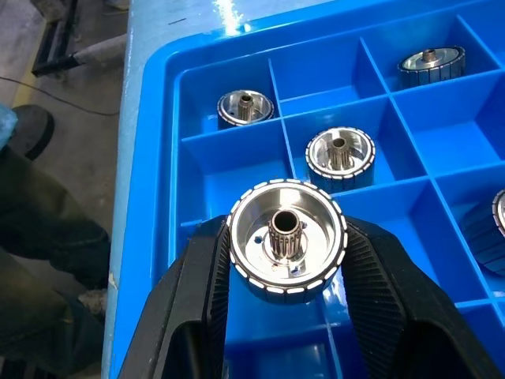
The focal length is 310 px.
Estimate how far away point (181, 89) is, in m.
0.177
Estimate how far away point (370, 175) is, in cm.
15.5
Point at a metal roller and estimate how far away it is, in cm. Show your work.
Position in the image: (288, 228)
Edge pixels: (283, 179), (294, 302)
Apparent span = √((294 − 283)² + (302 − 179)²) = 123 px
True span ≈ 3.7 cm
Depth = focal length × true span / apparent span = 310 × 3.7 / 123 = 9.3 cm
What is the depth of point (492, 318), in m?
0.099
